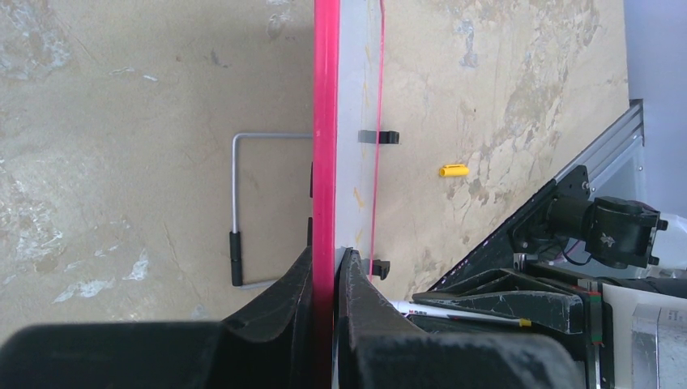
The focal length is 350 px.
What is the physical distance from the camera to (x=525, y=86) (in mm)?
491

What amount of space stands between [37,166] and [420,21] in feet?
1.236

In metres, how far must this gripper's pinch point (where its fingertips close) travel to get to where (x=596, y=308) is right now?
0.171

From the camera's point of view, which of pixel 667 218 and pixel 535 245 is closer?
pixel 667 218

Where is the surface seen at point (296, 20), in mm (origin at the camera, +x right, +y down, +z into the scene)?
(-48, -162, 317)

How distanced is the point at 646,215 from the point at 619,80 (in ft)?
0.998

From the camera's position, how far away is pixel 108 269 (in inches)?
11.24

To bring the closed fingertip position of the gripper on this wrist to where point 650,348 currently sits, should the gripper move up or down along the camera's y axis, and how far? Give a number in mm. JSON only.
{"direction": "down", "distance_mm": 50}

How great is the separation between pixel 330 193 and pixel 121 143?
25.1 cm

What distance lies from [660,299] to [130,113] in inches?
14.49

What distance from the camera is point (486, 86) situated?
45.3 cm

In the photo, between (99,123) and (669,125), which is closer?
(99,123)

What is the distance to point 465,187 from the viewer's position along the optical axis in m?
0.474

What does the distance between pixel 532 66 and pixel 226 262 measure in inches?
18.86

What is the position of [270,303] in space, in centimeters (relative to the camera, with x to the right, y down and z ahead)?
(-1.9, 2.6, 8.6)

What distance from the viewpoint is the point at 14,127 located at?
0.240 metres

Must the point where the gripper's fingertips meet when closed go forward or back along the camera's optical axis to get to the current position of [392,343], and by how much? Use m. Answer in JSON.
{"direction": "back", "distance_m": 0.115}

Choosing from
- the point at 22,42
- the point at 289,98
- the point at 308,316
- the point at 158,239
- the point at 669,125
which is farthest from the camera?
the point at 669,125

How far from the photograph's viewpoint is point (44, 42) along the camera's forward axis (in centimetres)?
23.9

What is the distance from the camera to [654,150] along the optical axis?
2.202 feet

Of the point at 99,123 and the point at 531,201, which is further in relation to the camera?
the point at 531,201

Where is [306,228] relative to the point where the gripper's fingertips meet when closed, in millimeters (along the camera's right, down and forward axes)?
(-36, 8, 216)

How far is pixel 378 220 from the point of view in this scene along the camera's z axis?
1.354 feet

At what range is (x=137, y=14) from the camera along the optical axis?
26.0 centimetres

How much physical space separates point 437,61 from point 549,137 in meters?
0.259

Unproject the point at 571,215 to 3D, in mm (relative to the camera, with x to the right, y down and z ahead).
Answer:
(336, 26, 520)

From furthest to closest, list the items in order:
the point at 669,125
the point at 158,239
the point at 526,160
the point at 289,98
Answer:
the point at 669,125, the point at 526,160, the point at 289,98, the point at 158,239
